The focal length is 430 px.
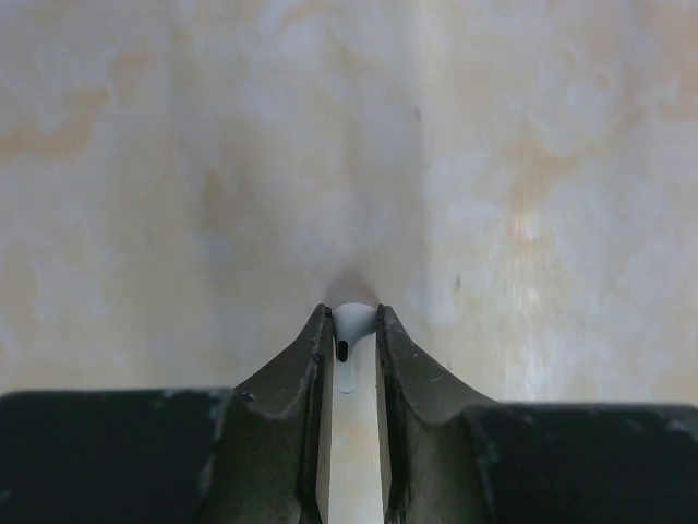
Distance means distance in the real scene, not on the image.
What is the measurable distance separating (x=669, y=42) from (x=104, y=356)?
22.2 cm

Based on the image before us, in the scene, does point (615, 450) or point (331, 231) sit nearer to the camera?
point (615, 450)

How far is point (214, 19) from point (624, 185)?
0.148 m

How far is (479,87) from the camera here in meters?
0.140

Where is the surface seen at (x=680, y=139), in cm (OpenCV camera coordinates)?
(11.3, -4.3, 14.6)

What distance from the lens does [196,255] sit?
0.483 ft

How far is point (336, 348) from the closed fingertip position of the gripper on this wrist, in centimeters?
1.4

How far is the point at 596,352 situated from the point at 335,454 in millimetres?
107

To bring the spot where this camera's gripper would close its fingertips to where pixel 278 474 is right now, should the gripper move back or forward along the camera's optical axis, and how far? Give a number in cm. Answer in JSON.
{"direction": "back", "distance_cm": 9.4}

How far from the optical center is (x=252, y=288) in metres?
0.150

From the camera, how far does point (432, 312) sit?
155 mm

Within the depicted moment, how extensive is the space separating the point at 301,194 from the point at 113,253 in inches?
2.68

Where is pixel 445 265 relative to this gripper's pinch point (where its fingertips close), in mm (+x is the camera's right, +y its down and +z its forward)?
(31, -18, 2)

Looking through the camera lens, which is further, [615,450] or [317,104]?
[317,104]

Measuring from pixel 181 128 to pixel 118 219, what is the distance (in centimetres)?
3.8

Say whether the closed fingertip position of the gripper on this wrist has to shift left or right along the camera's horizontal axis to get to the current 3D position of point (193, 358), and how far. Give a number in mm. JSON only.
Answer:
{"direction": "left", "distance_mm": 60}

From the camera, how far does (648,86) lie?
14.2cm

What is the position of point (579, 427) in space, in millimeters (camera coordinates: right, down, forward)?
(17, 13, 32)

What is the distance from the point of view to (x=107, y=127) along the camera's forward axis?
138mm

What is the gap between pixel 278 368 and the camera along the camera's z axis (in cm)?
9.2

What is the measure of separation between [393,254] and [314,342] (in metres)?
0.053

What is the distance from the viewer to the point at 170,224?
0.145 m

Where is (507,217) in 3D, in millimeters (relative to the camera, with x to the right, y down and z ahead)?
(54, -16, 149)

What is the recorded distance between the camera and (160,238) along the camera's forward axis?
0.478ft
